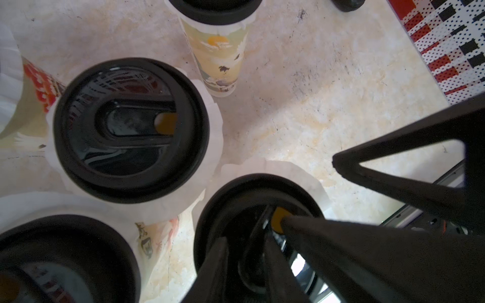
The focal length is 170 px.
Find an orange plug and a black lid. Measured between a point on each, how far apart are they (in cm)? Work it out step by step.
Orange plug: pixel (275, 219), depth ≈ 10.1 cm
Black lid: pixel (234, 202), depth ≈ 10.2 cm
Difference in the image plane ≈ 2.6 cm
Depth difference = 10.2 − 10.1 = 0.1 cm
Total distance = √(difference in the image plane² + depth difference²) = √(2.6² + 0.1²) = 2.6 cm
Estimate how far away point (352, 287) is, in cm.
7.2
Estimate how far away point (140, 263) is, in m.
0.111
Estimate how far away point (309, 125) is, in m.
0.317
